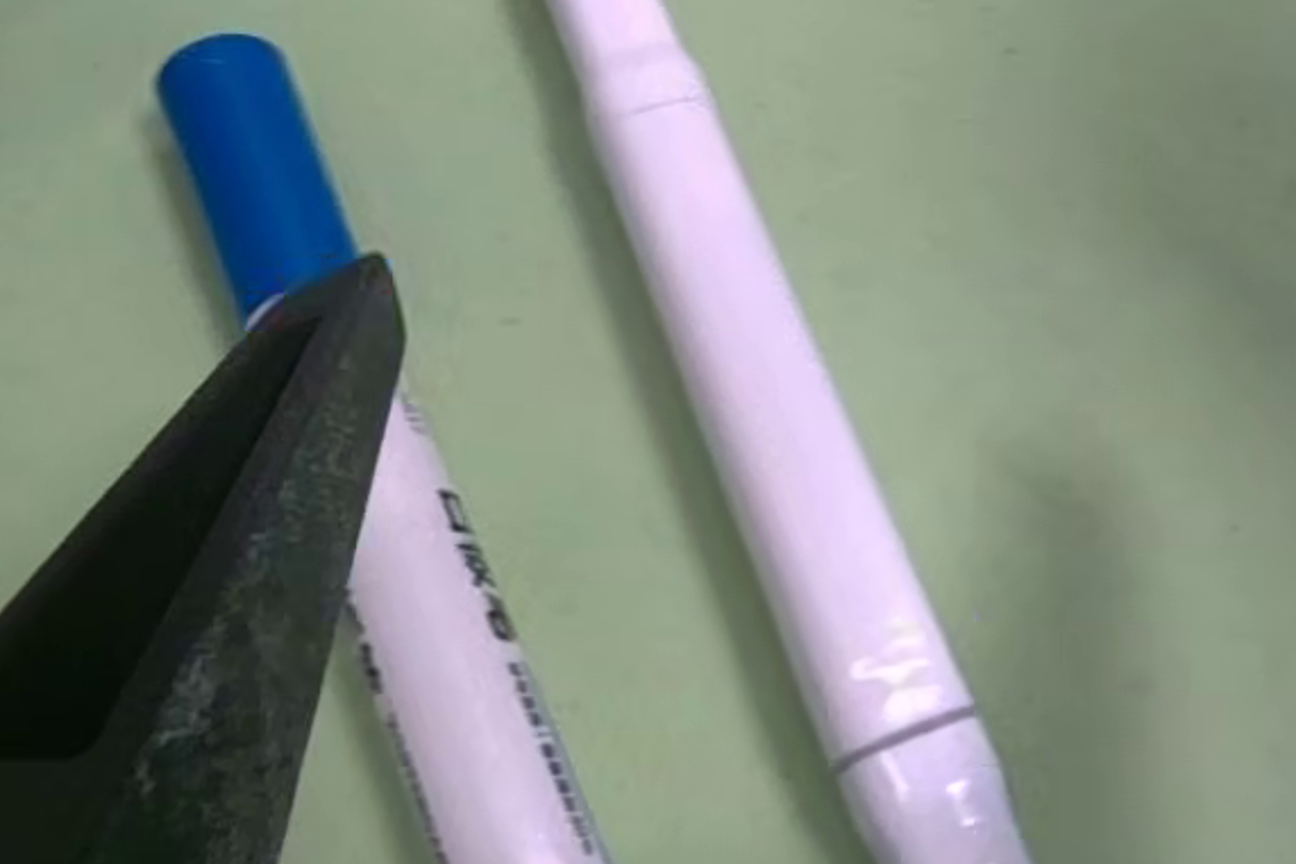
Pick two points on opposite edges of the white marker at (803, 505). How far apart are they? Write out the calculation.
Real size ≈ 1.6 cm
Endpoints: (741, 532), (875, 475)
Size in the image = √((875 - 741)² + (532 - 475)²) = 146 px
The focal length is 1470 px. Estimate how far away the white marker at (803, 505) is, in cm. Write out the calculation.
Depth = focal length · real size / size in the image = 1470 · 1.6 / 146 = 16.1 cm
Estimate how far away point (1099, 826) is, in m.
0.163
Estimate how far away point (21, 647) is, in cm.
7.9
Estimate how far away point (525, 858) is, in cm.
14.5
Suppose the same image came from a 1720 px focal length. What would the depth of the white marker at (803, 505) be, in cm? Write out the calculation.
Depth = focal length · real size / size in the image = 1720 · 1.6 / 146 = 18.8 cm
